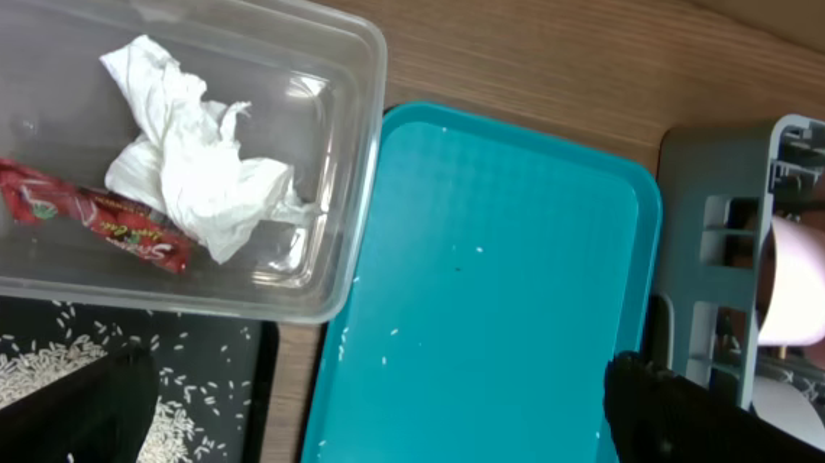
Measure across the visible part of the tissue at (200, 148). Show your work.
Actual size ≈ 8.9 cm
Endpoints: (159, 210), (229, 106)
Apparent size = √((229 - 159)² + (210 - 106)²) = 125 px
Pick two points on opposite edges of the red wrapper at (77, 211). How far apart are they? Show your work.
Actual size ≈ 12.8 cm
Endpoints: (1, 186), (190, 249)
Apparent size = √((190 - 1)² + (249 - 186)²) = 199 px
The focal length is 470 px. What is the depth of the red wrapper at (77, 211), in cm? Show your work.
Depth = focal length × actual size / apparent size = 470 × 12.8 / 199 = 30.2 cm
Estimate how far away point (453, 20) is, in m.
0.413
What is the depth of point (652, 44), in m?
0.474
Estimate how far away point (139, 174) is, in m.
0.302
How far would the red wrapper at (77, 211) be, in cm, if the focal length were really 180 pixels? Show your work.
Depth = focal length × actual size / apparent size = 180 × 12.8 / 199 = 11.6 cm
